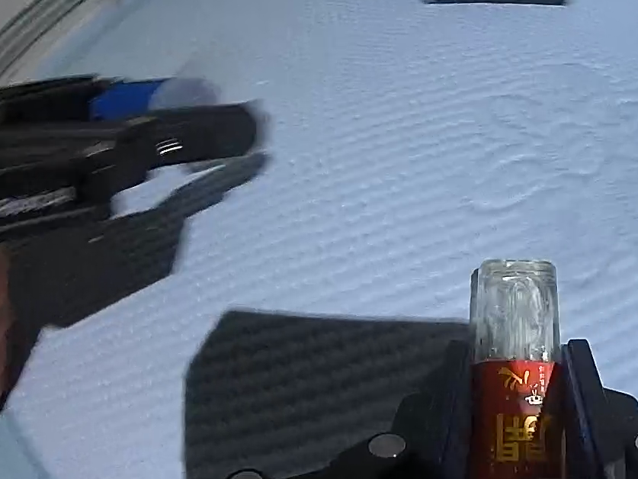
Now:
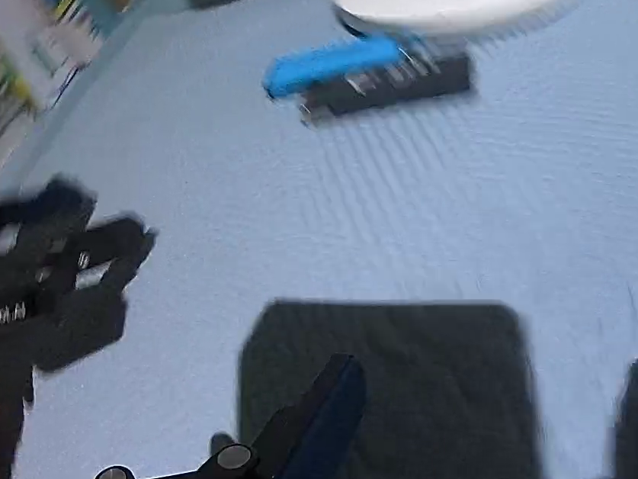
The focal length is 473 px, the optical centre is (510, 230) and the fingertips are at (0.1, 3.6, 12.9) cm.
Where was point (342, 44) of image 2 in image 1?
out of view
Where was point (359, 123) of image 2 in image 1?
[474, 8]
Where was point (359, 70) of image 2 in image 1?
out of view
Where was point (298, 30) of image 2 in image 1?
out of view
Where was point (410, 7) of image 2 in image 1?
out of view
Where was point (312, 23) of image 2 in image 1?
out of view
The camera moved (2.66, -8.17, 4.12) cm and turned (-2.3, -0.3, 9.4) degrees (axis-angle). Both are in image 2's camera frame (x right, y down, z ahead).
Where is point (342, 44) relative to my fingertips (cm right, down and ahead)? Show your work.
Match in image 1: out of view, so can't triangulate
Depth by eye ≈ 21.5 cm
Right of the camera ≈ -8.5 cm
Down from the camera ≈ -9.4 cm
From the fingertips = (right, down, depth) − fingertips = (-8.5, -9.4, 21.5) − (0.1, 3.6, 12.9) = (-8.6, -13.0, 8.6) cm
Would closing now pinch that exact spot? no
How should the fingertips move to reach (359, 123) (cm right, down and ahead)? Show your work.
Match in image 1: (474, 8)
Lens distortion: too large to triangulate
Depth by eye ≈ 19.9 cm
Right of the camera ≈ -6.7 cm
Down from the camera ≈ -4.8 cm
From the fingertips = (right, down, depth) − fingertips = (-6.7, -4.8, 19.9) − (0.1, 3.6, 12.9) = (-6.8, -8.4, 7.0) cm
Would closing now pinch that exact spot? no
